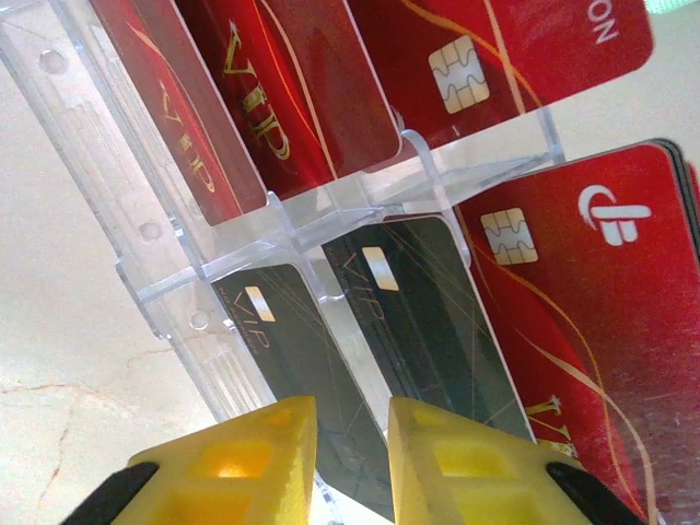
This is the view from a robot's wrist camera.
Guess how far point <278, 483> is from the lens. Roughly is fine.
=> 6cm
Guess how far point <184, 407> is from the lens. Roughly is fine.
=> 17cm
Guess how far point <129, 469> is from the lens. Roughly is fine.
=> 6cm
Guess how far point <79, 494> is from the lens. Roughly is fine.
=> 16cm
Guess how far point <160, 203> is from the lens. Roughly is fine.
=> 15cm
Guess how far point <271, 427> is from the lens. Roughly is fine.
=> 8cm
